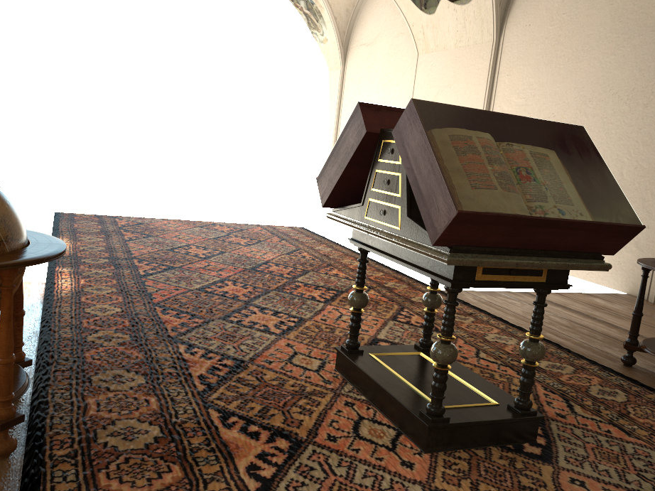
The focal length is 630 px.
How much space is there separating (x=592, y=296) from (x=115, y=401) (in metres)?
7.25

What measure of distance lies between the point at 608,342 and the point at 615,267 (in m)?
3.70

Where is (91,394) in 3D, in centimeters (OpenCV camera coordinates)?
(-143, 90, 385)

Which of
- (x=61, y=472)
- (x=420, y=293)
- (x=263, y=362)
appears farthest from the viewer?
(x=420, y=293)

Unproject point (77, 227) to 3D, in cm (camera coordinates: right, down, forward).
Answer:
(-382, -27, 971)

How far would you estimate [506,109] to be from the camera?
40.7ft

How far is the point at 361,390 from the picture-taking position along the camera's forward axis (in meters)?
4.29

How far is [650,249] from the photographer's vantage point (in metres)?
9.20

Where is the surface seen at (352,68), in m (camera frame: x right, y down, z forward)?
(0.78, -5.42, 19.33)

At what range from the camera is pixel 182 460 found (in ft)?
10.4

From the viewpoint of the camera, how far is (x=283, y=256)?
30.4 ft

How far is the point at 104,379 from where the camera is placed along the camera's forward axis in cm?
407

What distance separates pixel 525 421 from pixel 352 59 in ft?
55.9

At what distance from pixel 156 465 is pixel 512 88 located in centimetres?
1101

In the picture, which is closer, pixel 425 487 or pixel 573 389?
pixel 425 487

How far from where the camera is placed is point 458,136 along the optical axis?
3372 mm

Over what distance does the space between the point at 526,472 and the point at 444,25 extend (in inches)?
492

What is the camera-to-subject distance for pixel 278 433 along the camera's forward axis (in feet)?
11.8

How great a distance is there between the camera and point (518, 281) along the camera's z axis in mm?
3547

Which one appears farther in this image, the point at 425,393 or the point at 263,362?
the point at 263,362

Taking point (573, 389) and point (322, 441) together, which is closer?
point (322, 441)

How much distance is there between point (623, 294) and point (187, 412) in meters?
7.78

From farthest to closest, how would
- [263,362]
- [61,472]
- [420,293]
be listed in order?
[420,293]
[263,362]
[61,472]
